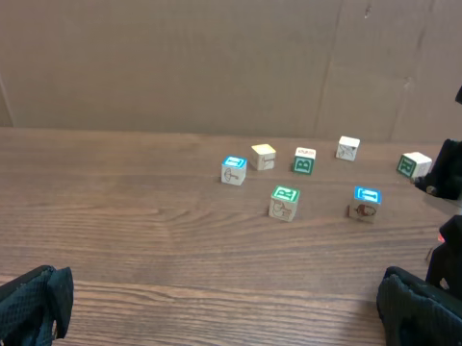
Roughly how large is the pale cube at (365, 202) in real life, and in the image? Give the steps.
Physical size: about 4.2 cm
Endpoints: (360, 220), (370, 188)
Apparent size = sqrt((370 - 360)^2 + (220 - 188)^2) = 34 px
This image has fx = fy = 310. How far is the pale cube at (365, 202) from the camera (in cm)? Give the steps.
Depth = focal length * physical size / apparent size = 310 * 4.2 / 34 = 38.3 cm
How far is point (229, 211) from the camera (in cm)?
40.3
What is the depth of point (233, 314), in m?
0.274
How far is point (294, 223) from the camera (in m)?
0.385
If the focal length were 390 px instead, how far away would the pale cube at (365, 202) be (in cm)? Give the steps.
Depth = focal length * physical size / apparent size = 390 * 4.2 / 34 = 48.2 cm
